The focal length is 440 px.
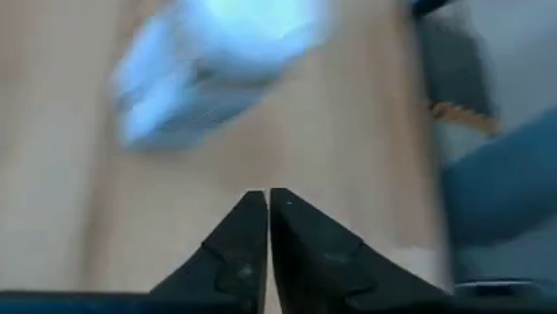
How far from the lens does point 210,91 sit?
169 millimetres

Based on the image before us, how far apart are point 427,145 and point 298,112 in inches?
4.66

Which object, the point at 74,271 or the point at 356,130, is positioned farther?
the point at 356,130

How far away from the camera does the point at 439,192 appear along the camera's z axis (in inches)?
13.12

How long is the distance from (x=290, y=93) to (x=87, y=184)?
139 mm

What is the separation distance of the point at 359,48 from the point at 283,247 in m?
0.268

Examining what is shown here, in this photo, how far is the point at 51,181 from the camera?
0.596 ft

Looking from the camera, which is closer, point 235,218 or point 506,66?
point 235,218

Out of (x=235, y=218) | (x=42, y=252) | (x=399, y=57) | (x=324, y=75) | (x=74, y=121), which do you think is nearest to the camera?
(x=235, y=218)

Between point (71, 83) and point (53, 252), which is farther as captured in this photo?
point (71, 83)

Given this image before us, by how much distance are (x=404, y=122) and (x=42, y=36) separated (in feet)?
0.822

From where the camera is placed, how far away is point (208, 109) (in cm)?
18.4

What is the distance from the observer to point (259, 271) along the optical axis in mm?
67

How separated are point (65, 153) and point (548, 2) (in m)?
2.402

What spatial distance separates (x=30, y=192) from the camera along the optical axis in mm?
175

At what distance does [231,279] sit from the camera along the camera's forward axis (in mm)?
62

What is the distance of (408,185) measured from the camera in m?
0.316

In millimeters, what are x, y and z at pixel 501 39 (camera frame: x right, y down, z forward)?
(1048, -561, 2174)

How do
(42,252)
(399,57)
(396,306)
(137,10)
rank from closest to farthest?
(396,306) < (42,252) < (137,10) < (399,57)

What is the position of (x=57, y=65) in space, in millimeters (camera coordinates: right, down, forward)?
(-107, -44, 197)

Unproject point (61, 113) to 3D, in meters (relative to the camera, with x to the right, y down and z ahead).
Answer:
(-0.102, -0.020, 0.192)

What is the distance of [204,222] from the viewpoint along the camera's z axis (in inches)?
8.64

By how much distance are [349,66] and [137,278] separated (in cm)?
20.7
